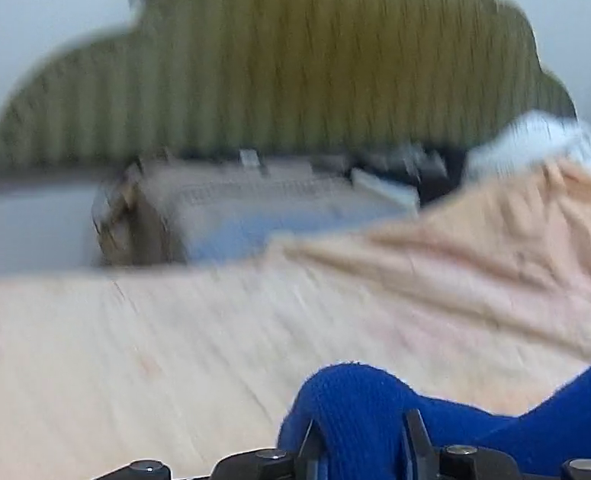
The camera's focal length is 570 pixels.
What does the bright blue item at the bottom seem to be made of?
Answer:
It seems to be made of soft, knitted or fleecy fabric.
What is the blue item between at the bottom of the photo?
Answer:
Part of it is between the dark fingers of the gripper.
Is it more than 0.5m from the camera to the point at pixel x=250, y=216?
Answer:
yes
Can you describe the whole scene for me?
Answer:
A gripper holds a bunched-up piece of blue cloth in front of a surface covered with pale, peach-toned fabric. In the blurry background there is a striped green shape with a curved, scalloped edge, along with a beige boxy object and some clutter. A rumpled part of the pale fabric rises on the right.
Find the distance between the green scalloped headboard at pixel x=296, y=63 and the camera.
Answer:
1.49m
